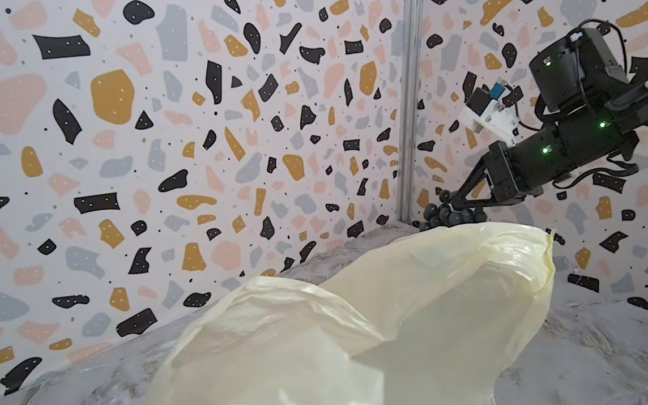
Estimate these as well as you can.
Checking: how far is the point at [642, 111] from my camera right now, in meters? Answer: About 0.350 m.
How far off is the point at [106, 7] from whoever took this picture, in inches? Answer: About 20.5 in from the camera.
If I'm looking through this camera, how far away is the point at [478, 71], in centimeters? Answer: The depth is 81.0 cm.
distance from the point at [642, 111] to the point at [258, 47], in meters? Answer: I get 0.539 m.
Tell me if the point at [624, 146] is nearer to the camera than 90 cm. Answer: Yes
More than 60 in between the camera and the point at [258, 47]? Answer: No
